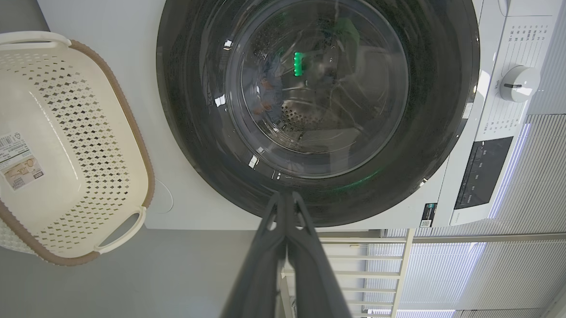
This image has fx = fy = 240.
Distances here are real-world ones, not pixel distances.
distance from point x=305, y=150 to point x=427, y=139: 0.205 m
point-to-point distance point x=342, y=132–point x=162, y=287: 0.644 m
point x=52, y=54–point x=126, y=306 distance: 0.529 m
